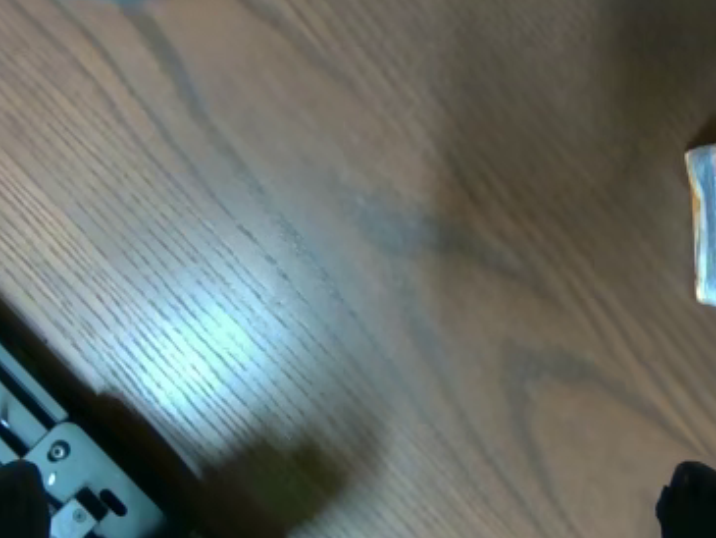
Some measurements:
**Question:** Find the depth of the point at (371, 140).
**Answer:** 31.0 centimetres, roughly.

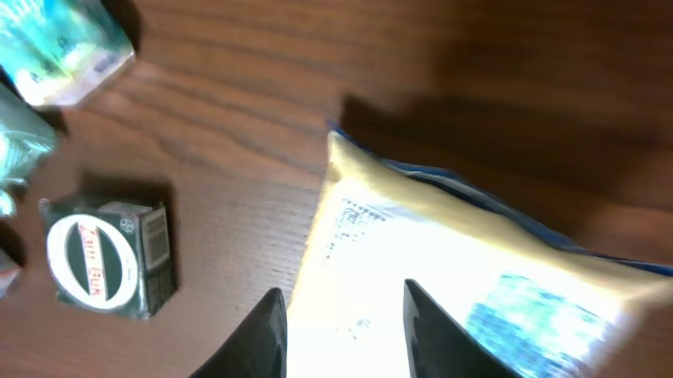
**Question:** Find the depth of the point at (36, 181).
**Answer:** 20.9 centimetres, roughly.

